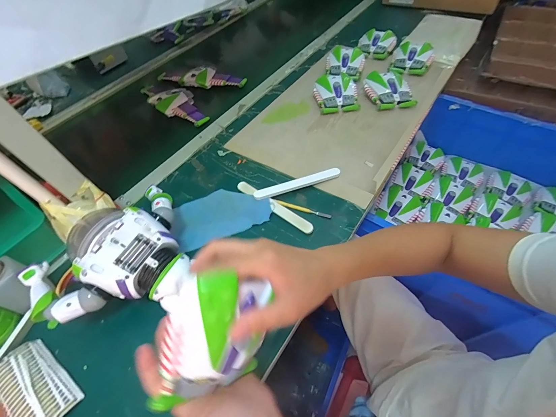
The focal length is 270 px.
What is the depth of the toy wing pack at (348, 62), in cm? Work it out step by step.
Edge pixels: (327, 56), (364, 66)
Physical size ≈ 10.7 cm
Size in the image = √((364 − 327)² + (66 − 56)²) = 38 px
Distance = focal length × physical size / size in the image = 270 × 10.7 / 38 = 76.0 cm
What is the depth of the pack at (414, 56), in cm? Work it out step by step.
Edge pixels: (392, 58), (433, 58)
Physical size ≈ 11.5 cm
Size in the image = 433 − 392 = 41 px
Distance = focal length × physical size / size in the image = 270 × 11.5 / 41 = 75.7 cm
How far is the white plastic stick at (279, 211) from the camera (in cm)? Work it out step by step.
Edge pixels: (238, 183), (312, 231)
Physical size ≈ 16.5 cm
Size in the image = √((312 − 238)² + (231 − 183)²) = 88 px
Distance = focal length × physical size / size in the image = 270 × 16.5 / 88 = 50.6 cm
